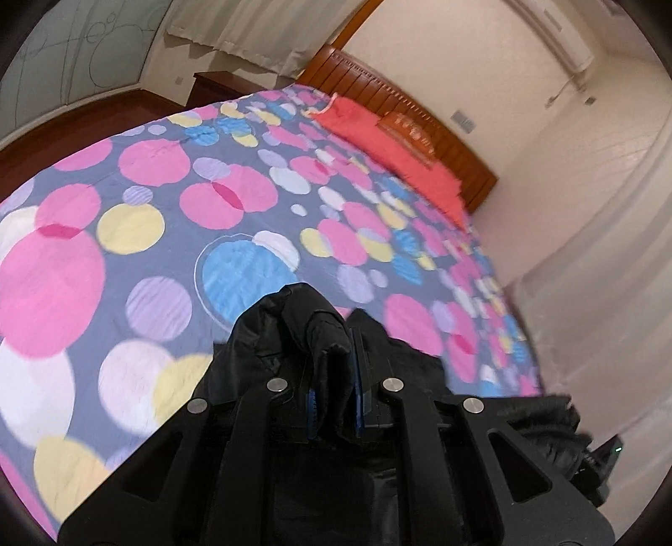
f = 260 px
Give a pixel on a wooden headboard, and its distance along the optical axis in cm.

<420, 114>, 134 cm

